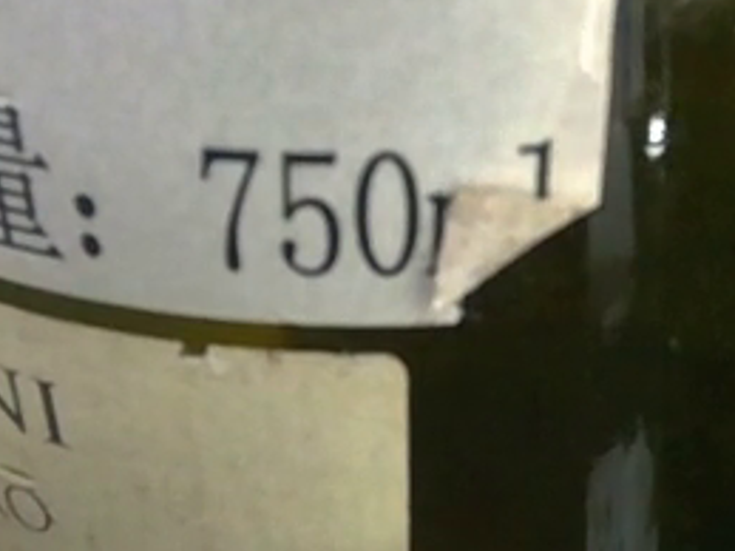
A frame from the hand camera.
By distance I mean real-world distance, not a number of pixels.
[request] What distance separates the point at column 310, row 92 from the point at column 160, row 72?
[reply] 0.3in
[request] What distance separates the point at column 262, row 38 from the point at column 441, row 373?
[reply] 0.7in
[request] What distance separates the point at column 219, row 535 from the point at column 412, row 518?
[reply] 0.4in
[request] How much distance separates the camera from the point at column 412, row 518?
[reply] 2.5in
[request] depth of the point at column 7, row 367
[reply] 2.6in
[request] distance camera the point at column 310, row 92
[reply] 2.1in
[request] From where this photo was taken, how far away is the point at column 441, row 373?
[reply] 2.4in
[request] depth from camera for the point at column 262, row 38
[reply] 2.1in
